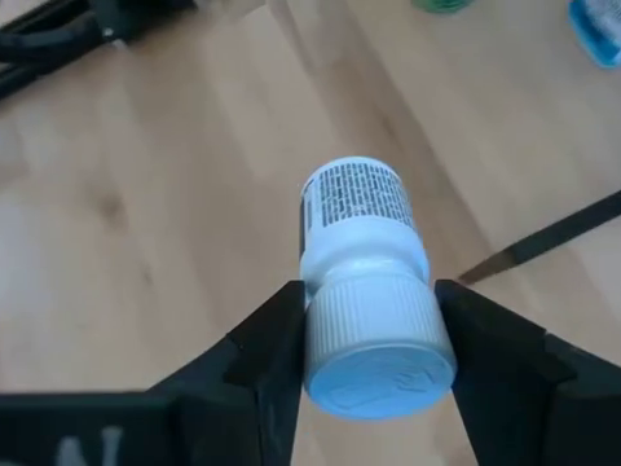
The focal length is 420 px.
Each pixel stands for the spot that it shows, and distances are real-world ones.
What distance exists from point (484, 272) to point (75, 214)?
1.409 feet

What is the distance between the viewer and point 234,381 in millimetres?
61

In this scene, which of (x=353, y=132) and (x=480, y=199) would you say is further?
(x=353, y=132)

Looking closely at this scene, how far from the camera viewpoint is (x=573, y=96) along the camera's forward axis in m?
0.239

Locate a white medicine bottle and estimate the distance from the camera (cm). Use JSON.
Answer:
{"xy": [361, 285], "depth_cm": 8.6}

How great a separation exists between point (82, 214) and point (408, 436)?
15.89 inches

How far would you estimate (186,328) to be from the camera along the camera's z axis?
416 mm

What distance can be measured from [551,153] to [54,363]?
19.17 inches

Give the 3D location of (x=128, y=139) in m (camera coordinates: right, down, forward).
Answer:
(-0.203, -0.105, 0.472)

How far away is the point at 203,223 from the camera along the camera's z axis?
17.09 inches

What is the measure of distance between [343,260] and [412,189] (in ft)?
1.040

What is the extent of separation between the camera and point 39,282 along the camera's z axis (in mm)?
461

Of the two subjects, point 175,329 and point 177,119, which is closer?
point 175,329

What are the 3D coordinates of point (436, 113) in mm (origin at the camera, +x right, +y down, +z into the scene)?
(78, -74, 255)

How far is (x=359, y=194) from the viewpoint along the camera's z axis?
0.360ft

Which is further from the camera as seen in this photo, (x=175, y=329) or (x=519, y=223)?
(x=175, y=329)

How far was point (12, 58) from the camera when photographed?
0.472 meters

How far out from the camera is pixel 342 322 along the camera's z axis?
0.266 feet
